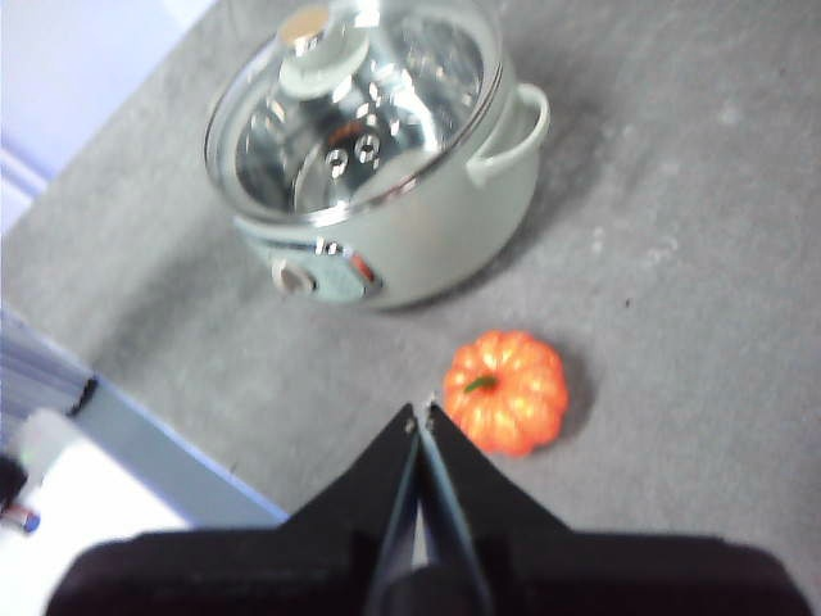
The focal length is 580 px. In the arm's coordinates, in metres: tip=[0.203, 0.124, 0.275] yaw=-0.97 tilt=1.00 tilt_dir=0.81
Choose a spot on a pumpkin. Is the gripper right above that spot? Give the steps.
Pumpkin: at (507, 390)
Going straight down, the gripper lands at: (553, 590)
Offset right in the picture: about -0.009 m
Offset up in the picture: about 0.106 m
Picture right, in the arm's axes = (cos(yaw), sin(yaw)) = (cos(-0.97), sin(-0.97)) = (0.565, -0.825)
Picture up, in the arm's axes = (-sin(yaw), cos(yaw)) = (0.825, 0.565)
Move = offset right * picture right + offset up * picture up = -0.009 * (0.565, -0.825) + 0.106 * (0.825, 0.565) = (0.082, 0.067) m
New position = tip + move = (0.203, 0.124) + (0.082, 0.067) = (0.285, 0.191) m
Length of the move = sqrt(0.082^2 + 0.067^2) = 0.106 m
Lined up (within 0.02 m)? 0.106 >= 0.02, so no
